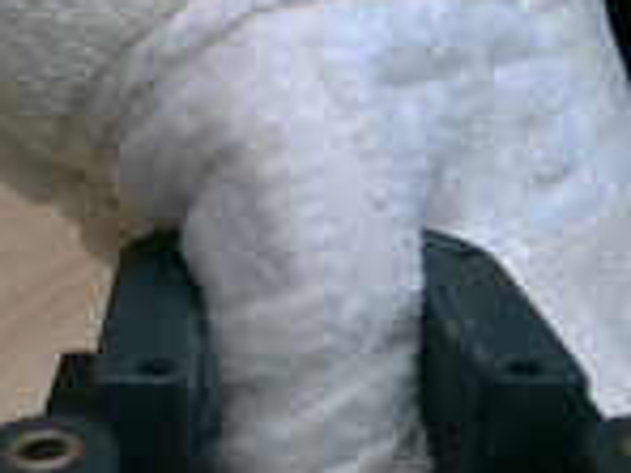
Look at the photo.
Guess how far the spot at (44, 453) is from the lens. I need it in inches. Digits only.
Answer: 2.7
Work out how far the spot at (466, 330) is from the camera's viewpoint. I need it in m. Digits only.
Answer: 0.084
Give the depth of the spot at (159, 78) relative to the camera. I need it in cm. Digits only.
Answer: 9.2
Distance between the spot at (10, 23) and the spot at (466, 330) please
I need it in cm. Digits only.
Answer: 5.3
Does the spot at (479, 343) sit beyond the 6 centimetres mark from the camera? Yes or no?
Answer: yes
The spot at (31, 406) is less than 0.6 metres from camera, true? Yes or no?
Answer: yes
